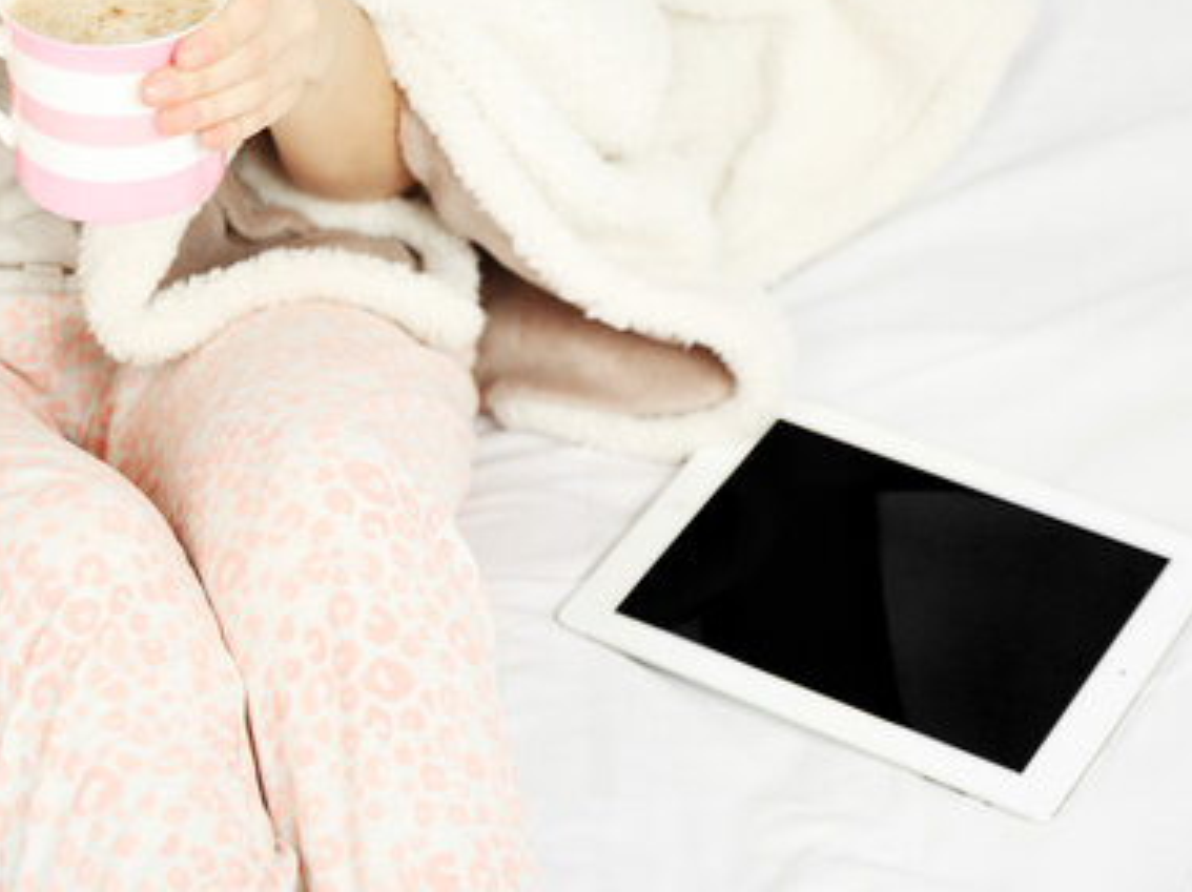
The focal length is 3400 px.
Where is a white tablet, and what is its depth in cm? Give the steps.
Position in the image: (900, 600)
Opposite edges: (610, 550), (1165, 650)
Size in pixels = sqrt((1165 - 610)^2 + (650 - 550)^2) = 564 px
Real size: about 24.2 cm
Depth = focal length * real size / size in pixels = 3400 * 24.2 / 564 = 145.9 cm
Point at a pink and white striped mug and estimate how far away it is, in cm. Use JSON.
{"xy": [96, 86], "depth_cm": 122.5}
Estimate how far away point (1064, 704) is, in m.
1.40
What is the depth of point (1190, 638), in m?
1.43
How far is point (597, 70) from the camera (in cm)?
153.6
